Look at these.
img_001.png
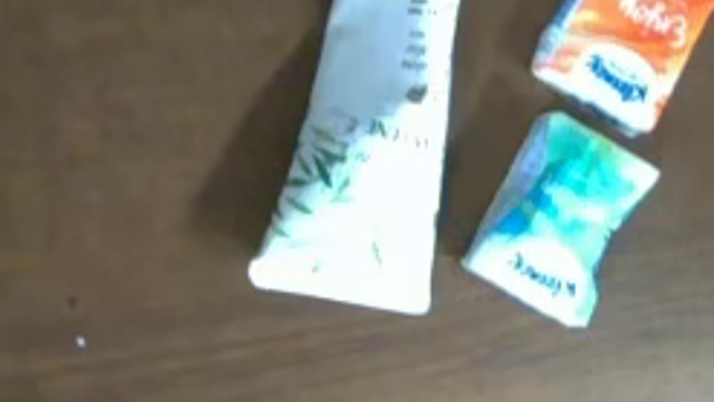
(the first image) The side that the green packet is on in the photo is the right.
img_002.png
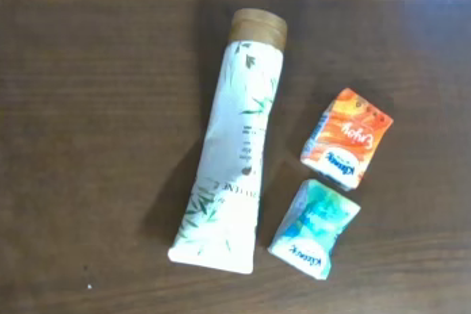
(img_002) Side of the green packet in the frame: right.
